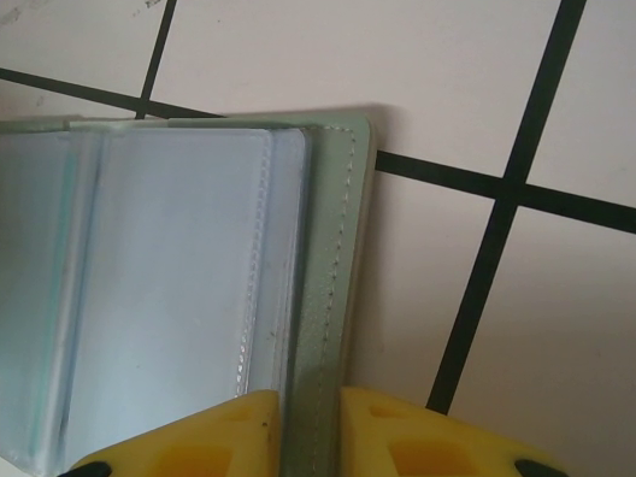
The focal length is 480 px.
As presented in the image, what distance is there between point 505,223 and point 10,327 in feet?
0.464

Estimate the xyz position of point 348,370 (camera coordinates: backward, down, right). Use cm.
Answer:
(-9.6, 2.6, 0.6)

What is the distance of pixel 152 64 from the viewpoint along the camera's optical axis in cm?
13.1

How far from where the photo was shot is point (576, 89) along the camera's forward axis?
0.081 m

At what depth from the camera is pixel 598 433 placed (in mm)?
76

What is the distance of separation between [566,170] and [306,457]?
0.071 m

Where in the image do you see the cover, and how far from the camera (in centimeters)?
[339,257], 9.3 centimeters

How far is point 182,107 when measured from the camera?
124 millimetres

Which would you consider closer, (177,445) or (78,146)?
(177,445)

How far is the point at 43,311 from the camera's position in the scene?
0.435 feet

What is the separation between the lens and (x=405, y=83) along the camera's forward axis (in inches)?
3.74

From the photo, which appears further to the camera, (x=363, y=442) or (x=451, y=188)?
(x=451, y=188)

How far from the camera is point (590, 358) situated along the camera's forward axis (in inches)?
3.02

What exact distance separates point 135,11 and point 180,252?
7.7cm

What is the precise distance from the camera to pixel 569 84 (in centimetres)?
8.1

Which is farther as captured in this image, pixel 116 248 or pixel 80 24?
pixel 80 24

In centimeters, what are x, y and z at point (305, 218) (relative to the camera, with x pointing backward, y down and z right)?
(-9.6, -0.4, -0.3)

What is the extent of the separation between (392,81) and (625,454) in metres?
0.076
